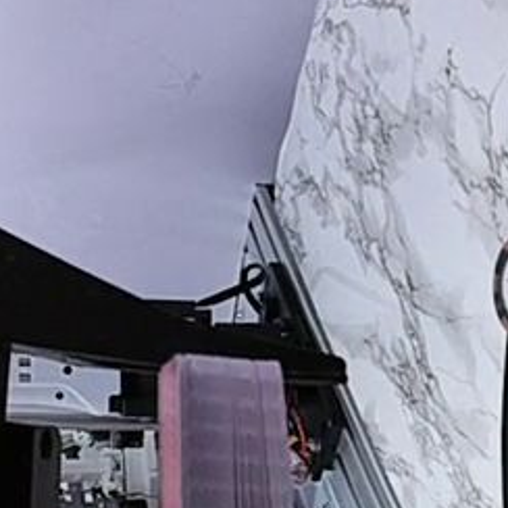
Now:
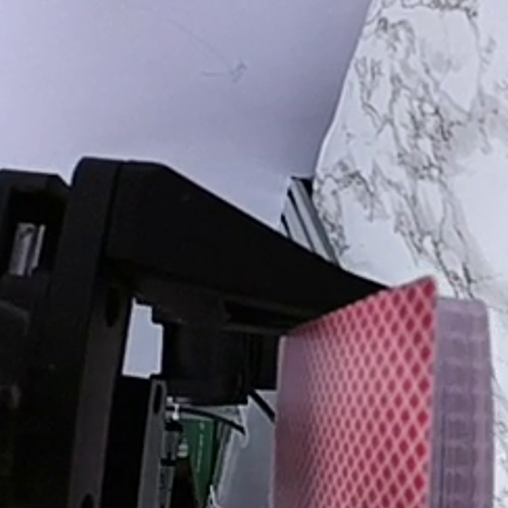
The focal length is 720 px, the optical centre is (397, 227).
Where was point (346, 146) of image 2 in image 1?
[301, 152]
